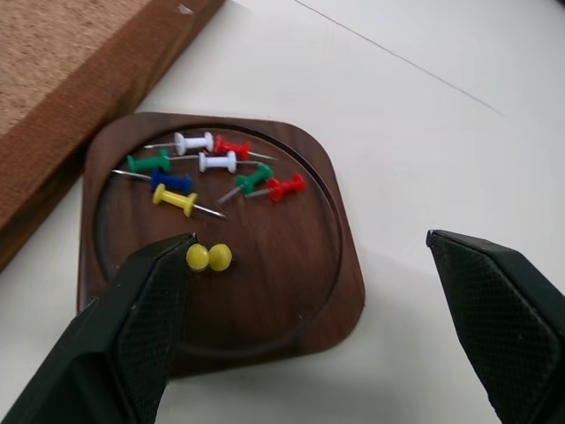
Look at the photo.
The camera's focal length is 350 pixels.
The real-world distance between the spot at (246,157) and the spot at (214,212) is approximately 2.7 cm.
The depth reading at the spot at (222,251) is 11.6 cm.
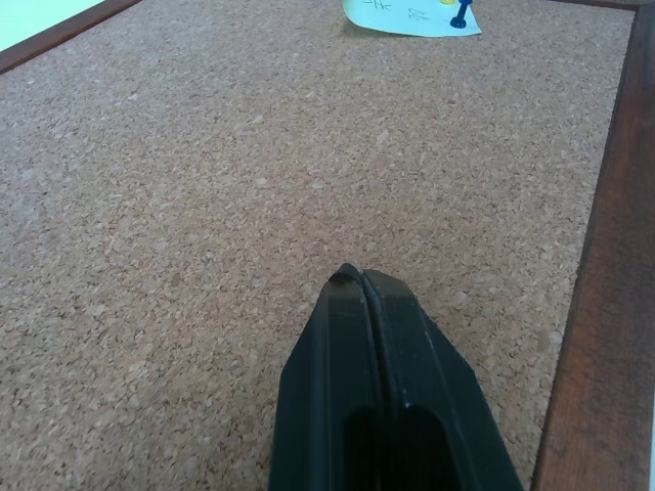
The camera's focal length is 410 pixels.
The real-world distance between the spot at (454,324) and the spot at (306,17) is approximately 18.7 cm.
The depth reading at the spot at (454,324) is 10.1 cm.
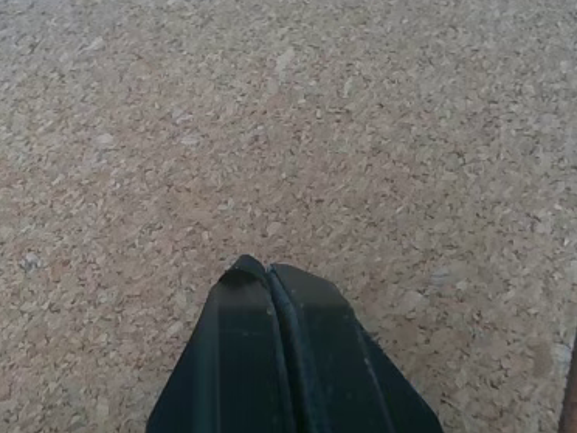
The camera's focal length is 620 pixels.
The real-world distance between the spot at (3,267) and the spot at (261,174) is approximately 5.4 cm.
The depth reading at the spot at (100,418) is 9.5 cm.
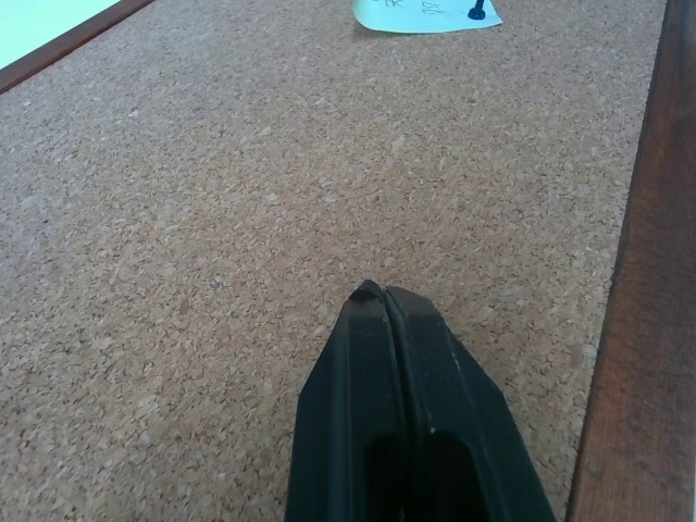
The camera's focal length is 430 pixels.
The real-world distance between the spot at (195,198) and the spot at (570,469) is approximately 12.6 cm.
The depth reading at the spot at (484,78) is 16.5 cm.
